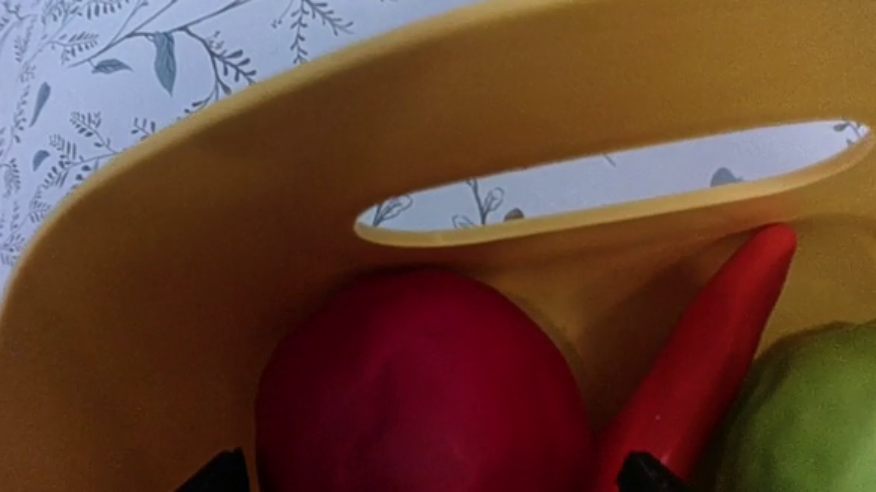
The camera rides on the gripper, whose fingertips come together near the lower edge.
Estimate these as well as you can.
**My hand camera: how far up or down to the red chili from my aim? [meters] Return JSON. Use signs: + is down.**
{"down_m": -0.002}

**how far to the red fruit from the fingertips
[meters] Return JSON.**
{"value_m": 0.021}

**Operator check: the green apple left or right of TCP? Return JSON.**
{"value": "right"}

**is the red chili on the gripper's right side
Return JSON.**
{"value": true}

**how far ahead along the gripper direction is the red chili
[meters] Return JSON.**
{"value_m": 0.012}

